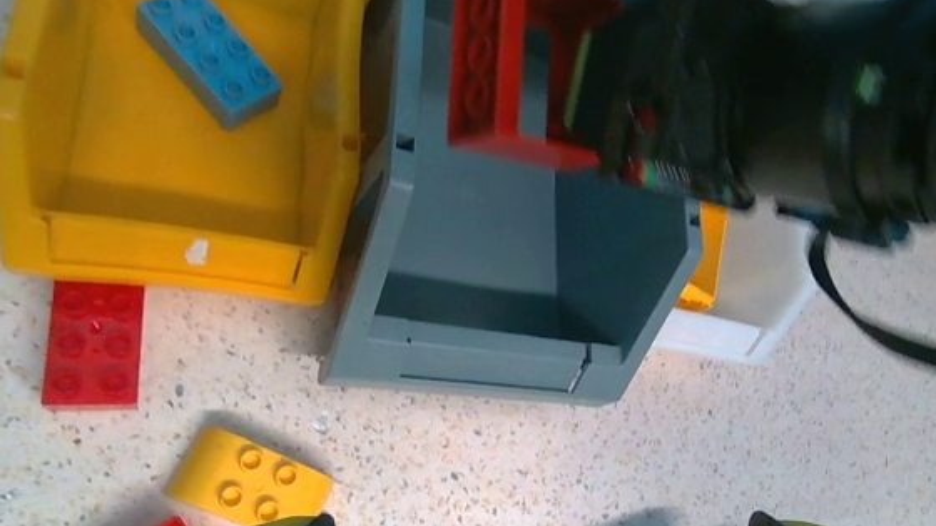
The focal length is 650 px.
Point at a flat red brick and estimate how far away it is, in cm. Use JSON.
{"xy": [92, 344], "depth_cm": 25.6}
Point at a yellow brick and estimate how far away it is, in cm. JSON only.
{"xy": [251, 478], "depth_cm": 27.3}
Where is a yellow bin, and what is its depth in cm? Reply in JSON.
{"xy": [184, 231], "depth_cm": 26.1}
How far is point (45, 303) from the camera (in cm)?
26.8
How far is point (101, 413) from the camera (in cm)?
26.8
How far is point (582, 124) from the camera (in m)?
0.23
